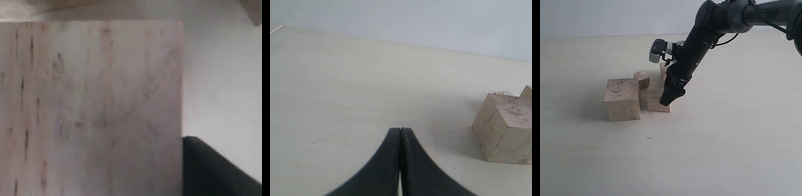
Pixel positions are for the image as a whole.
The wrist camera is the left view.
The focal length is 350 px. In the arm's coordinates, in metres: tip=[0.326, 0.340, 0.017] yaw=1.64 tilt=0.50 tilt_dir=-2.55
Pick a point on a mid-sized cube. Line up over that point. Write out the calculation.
Mid-sized cube: pixel (78, 127)
Spot straight below the gripper: (85, 161)
Offset right in the image ~ 0.004 m
Offset up in the image ~ 0.015 m
Image right, in the arm's axes = (cos(yaw), sin(yaw)) = (cos(1.64), sin(1.64)) = (-0.069, 0.998)
Image up, in the arm's axes = (-sin(yaw), cos(yaw)) = (-0.998, -0.069)
Move = offset right * image right + offset up * image up = 0.004 * (-0.069, 0.998) + 0.015 * (-0.998, -0.069) = (-0.015, 0.003) m
Target = tip + move = (0.326, 0.340) + (-0.015, 0.003) = (0.311, 0.343) m
Distance to move = sqrt((-0.015)**2 + 0.003**2) = 0.015 m
Lined up before moving (within 0.02 m)? 0.015 < 0.02, so yes
